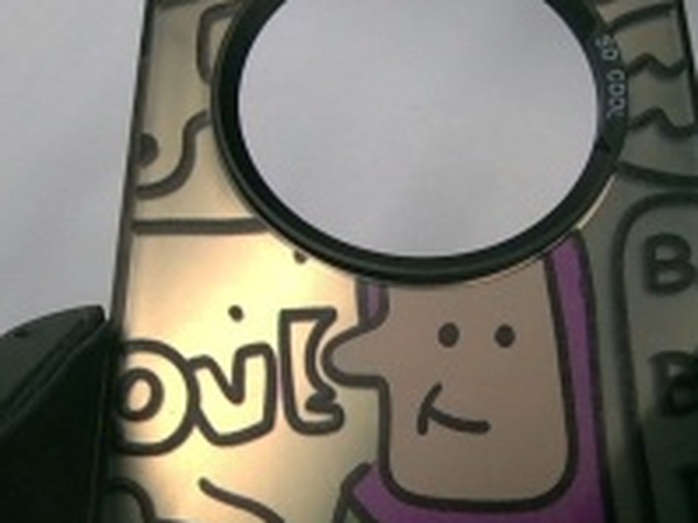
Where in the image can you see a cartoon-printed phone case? x=419, y=408
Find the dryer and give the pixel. The camera can't see the dryer from here.
